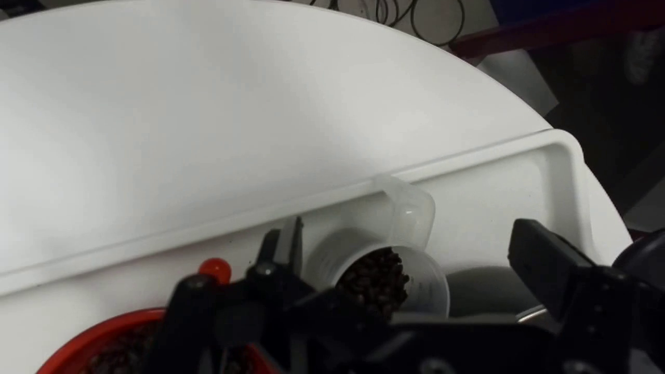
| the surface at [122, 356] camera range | 0.250 m. |
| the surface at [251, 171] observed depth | 0.293 m. |
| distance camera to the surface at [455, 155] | 0.319 m. |
